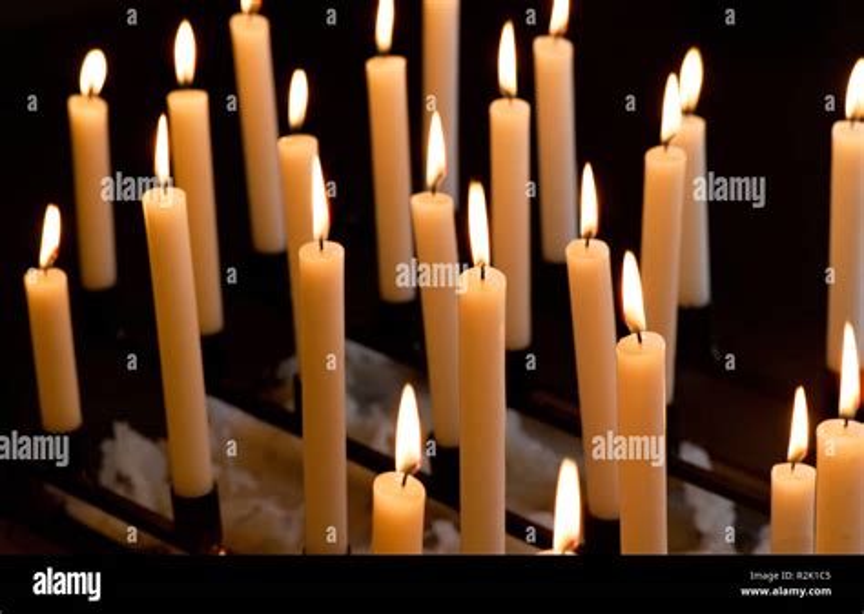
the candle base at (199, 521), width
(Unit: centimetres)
2 centimetres
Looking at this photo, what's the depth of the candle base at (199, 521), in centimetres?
154 centimetres
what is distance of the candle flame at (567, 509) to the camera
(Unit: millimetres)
1345 millimetres
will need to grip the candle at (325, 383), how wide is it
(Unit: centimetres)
2 centimetres
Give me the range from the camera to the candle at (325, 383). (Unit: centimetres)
147 centimetres
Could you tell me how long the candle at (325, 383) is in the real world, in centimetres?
18 centimetres
